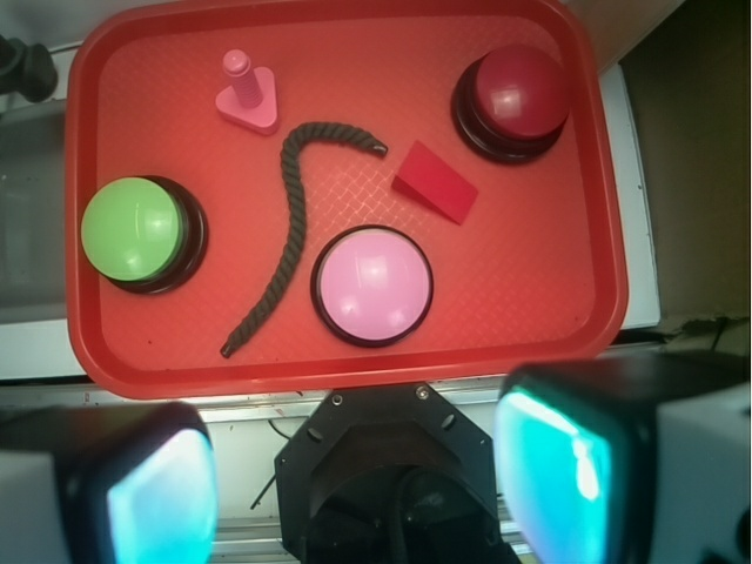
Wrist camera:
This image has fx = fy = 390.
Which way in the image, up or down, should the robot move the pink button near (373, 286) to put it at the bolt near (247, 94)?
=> up
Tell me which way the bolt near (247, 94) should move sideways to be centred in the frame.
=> right
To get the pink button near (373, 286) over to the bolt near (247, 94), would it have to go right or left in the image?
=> left
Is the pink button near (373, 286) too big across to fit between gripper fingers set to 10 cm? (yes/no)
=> no
